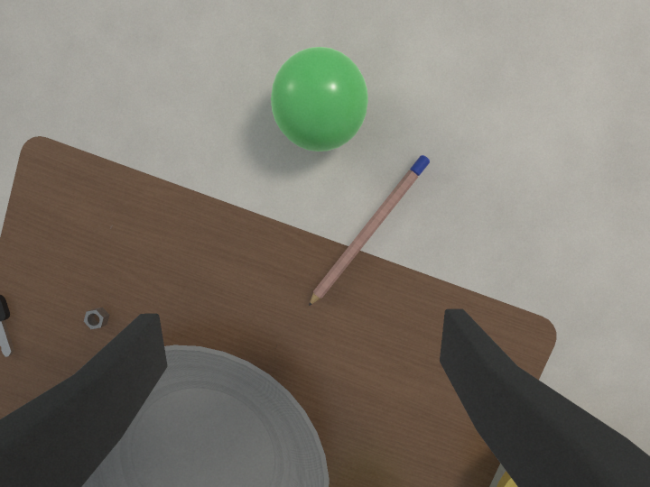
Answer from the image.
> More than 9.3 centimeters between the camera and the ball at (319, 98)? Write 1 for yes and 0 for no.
1
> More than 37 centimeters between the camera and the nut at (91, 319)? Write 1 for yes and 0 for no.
0
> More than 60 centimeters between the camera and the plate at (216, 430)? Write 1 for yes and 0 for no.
0
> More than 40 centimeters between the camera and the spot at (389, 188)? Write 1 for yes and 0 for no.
0
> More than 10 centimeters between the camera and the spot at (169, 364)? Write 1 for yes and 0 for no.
1
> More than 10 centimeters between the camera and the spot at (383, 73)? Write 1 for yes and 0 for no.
1
